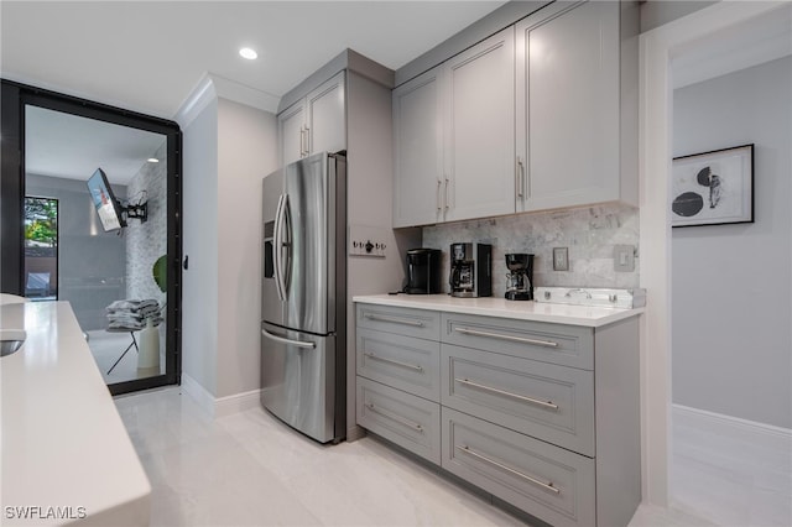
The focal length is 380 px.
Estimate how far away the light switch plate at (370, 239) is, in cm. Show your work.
Opposite edges: (347, 240), (387, 240)
Actual size: about 26.8 cm
Size in pixels = 387 - 347 = 40 px
Distance from the camera = focal length * actual size / size in pixels = 380 * 26.8 / 40 = 254.6 cm
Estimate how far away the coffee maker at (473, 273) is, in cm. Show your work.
Opposite edges: (471, 242), (471, 297)
Actual size: about 34.6 cm
Size in pixels = 297 - 242 = 55 px
Distance from the camera = focal length * actual size / size in pixels = 380 * 34.6 / 55 = 239.1 cm
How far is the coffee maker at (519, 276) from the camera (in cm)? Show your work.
Opposite edges: (519, 253), (519, 300)
Actual size: about 27.2 cm
Size in pixels = 300 - 253 = 47 px
Distance from the camera = focal length * actual size / size in pixels = 380 * 27.2 / 47 = 219.9 cm
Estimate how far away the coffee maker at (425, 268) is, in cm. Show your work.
Opposite edges: (423, 247), (423, 294)
Actual size: about 32.3 cm
Size in pixels = 294 - 247 = 47 px
Distance from the camera = focal length * actual size / size in pixels = 380 * 32.3 / 47 = 261.1 cm
